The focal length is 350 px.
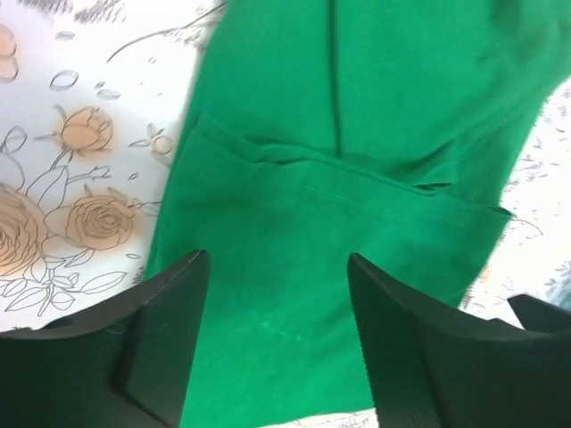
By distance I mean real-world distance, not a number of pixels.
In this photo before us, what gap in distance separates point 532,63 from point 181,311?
0.243 meters

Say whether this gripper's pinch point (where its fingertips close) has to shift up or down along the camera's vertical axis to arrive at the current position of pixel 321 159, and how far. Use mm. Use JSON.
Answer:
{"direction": "up", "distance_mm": 47}

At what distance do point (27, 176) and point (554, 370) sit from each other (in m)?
0.165

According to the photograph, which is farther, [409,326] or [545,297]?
[545,297]

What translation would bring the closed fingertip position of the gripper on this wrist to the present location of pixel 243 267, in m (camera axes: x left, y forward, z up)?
(0.017, 0.034, -0.008)

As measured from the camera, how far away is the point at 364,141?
186 millimetres

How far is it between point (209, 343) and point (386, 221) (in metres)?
0.125

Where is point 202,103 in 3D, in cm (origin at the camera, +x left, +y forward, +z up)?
(3.2, 14.8, 4.8)

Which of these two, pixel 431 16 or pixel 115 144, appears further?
pixel 431 16

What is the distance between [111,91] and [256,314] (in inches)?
5.24

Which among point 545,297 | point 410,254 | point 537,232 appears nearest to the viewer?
point 410,254

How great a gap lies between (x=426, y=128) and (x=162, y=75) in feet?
0.463

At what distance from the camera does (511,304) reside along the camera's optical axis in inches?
9.59

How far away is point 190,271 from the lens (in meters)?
0.122

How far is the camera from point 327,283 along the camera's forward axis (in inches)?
8.32

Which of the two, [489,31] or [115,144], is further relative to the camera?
[489,31]

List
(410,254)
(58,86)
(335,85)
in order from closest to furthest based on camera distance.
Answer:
(58,86) → (335,85) → (410,254)

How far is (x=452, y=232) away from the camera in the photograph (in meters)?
0.240

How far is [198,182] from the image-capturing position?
16.1 centimetres

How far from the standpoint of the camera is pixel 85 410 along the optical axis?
6.2 cm

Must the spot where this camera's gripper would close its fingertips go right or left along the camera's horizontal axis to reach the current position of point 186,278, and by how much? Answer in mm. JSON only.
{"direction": "left", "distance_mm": 30}

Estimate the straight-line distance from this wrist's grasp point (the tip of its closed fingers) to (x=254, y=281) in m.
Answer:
0.045

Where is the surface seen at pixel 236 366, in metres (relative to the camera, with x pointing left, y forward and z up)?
(0.025, 0.208, -0.089)

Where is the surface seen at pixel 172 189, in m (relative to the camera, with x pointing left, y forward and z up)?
(0.048, 0.158, 0.013)

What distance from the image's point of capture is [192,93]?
0.490 feet

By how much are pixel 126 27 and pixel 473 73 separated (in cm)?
18.0

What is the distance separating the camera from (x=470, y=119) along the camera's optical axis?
0.664 feet
